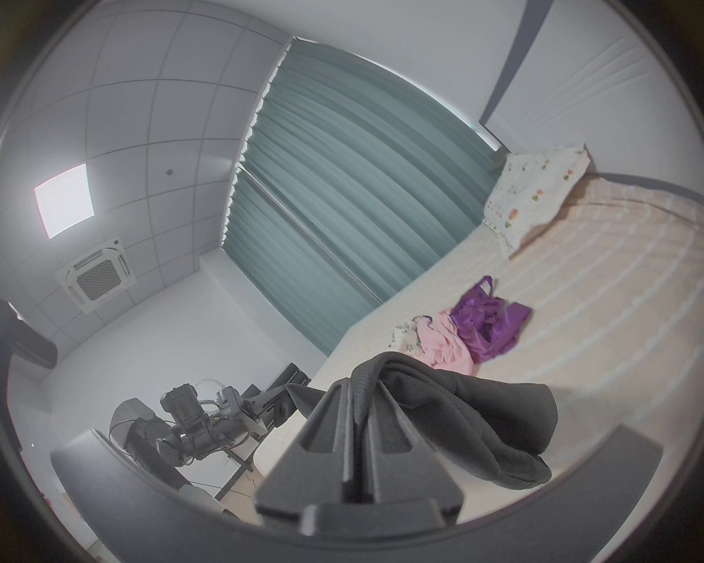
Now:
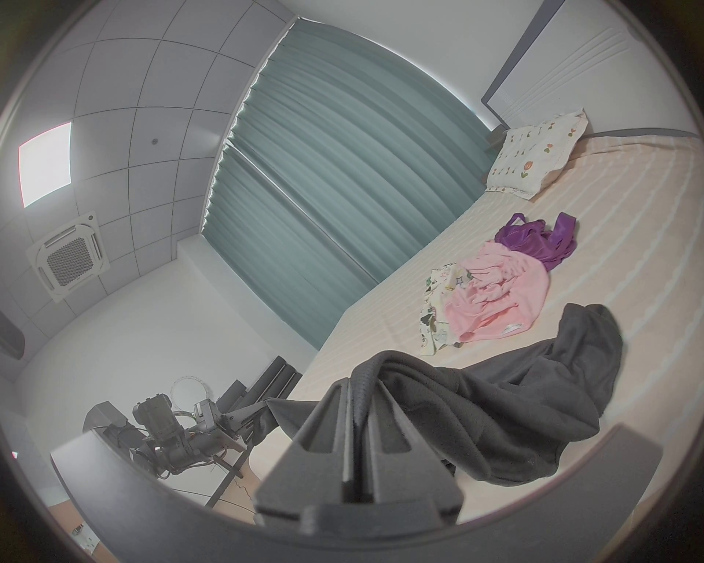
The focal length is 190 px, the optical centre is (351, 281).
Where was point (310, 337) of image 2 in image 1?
[321, 344]
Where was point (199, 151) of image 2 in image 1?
[213, 176]
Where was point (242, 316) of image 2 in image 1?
[258, 325]
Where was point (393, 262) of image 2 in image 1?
[396, 282]
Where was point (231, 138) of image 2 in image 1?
[243, 161]
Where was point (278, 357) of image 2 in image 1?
[291, 364]
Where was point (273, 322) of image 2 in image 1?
[288, 330]
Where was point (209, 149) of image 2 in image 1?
[223, 173]
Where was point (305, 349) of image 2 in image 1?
[316, 355]
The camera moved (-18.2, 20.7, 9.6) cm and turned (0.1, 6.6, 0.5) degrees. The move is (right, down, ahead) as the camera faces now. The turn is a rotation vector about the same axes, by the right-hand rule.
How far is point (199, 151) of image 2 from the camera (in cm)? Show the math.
In image 1: (213, 176)
Lens distortion: too large to triangulate
Estimated depth ~ 159.3 cm
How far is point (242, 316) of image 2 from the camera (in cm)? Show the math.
In image 1: (258, 325)
Lens distortion: too large to triangulate
Estimated depth ~ 248.5 cm
